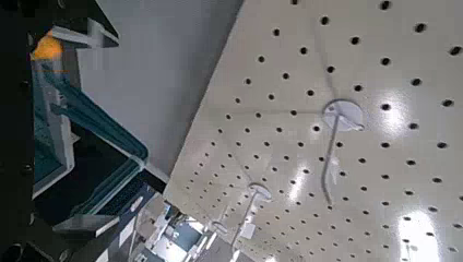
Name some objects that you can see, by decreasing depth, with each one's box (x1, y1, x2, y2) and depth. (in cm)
1. white pegboard hook: [232, 182, 272, 251]; 34.5 cm
2. white pegboard: [165, 0, 463, 262]; 24.6 cm
3. white pegboard hook: [321, 99, 365, 205]; 22.3 cm

